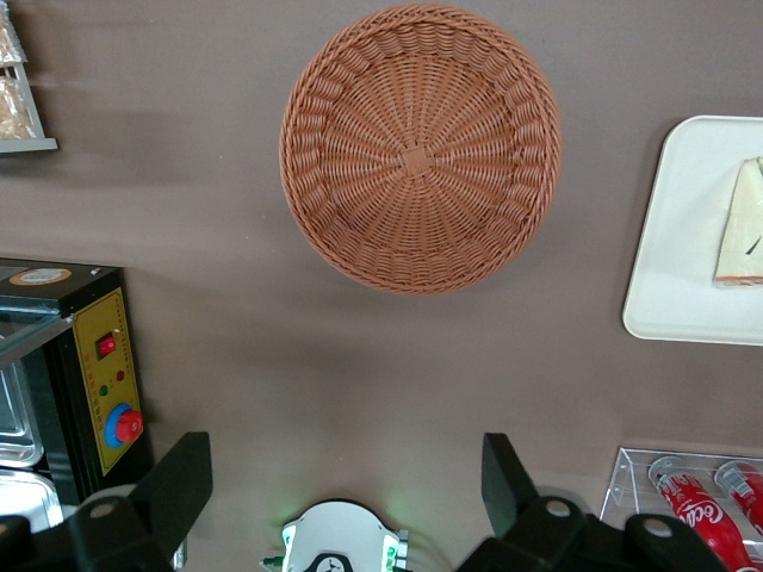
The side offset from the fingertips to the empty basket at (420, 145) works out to 5.4 cm right.
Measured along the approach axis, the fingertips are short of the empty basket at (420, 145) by 38.3 cm.
